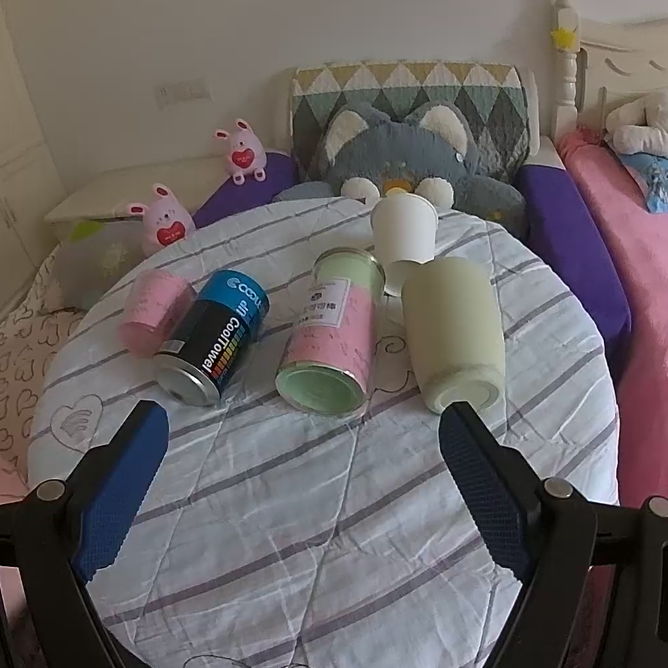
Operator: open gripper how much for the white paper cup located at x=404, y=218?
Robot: 6.0 cm
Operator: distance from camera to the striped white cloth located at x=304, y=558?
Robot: 22.1 cm
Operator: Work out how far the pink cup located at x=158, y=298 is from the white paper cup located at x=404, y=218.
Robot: 24.8 cm
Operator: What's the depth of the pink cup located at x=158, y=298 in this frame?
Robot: 37.2 cm
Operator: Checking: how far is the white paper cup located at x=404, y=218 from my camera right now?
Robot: 38.2 cm
